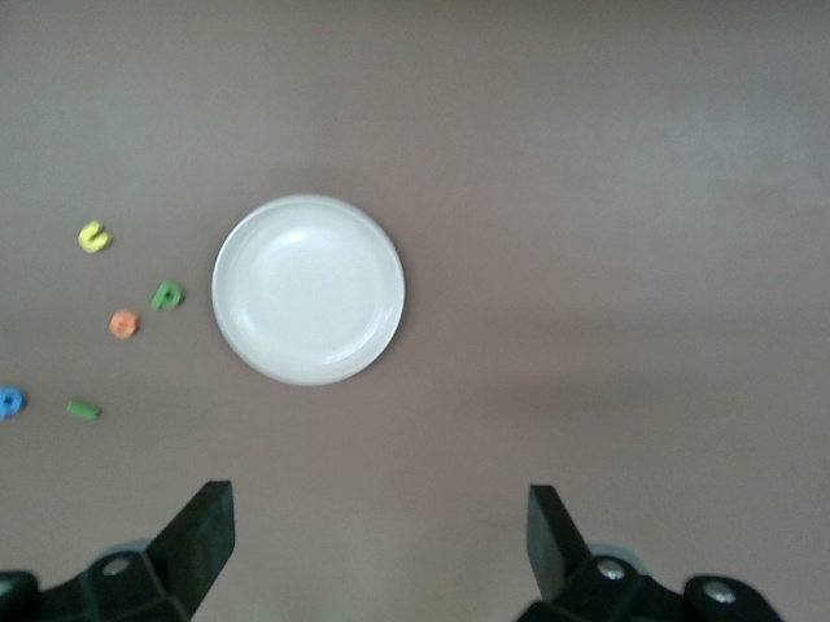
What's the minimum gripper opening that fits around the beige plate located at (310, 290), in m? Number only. 0.201
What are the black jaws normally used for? They are used for gripping and holding objects.
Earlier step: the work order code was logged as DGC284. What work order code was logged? DGC284
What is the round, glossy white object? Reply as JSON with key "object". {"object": "plate"}
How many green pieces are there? Two green pieces
